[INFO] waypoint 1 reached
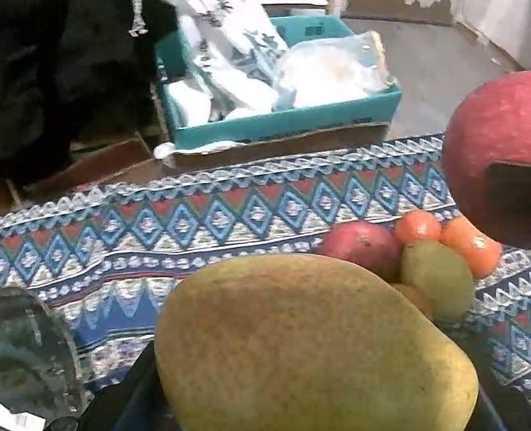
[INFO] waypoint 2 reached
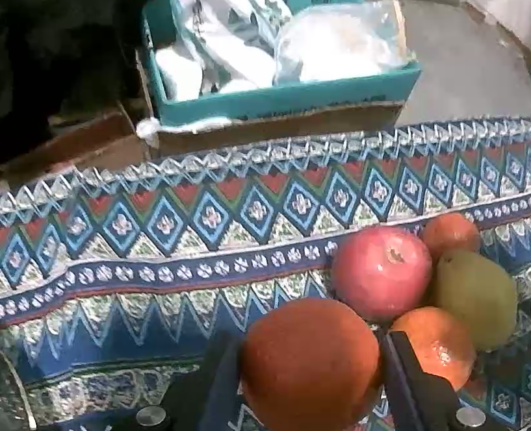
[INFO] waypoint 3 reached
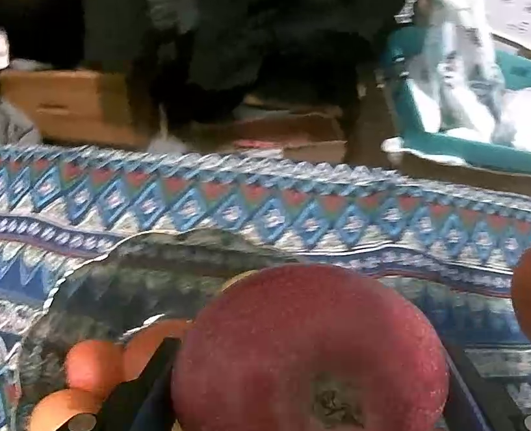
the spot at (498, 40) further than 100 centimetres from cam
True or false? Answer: False.
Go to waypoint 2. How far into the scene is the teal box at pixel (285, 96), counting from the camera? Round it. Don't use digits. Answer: Forty-five centimetres.
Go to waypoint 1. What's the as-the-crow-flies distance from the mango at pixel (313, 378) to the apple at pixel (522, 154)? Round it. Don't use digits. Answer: Ten centimetres.
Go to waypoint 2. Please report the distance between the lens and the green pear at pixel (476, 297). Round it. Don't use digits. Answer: Twenty-four centimetres.
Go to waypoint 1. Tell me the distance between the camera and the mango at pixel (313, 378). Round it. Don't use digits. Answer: Seven centimetres.
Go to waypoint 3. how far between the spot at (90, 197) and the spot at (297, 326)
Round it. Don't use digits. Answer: Thirty-one centimetres.
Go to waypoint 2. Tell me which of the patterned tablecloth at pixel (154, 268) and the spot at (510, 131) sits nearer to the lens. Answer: The patterned tablecloth at pixel (154, 268).
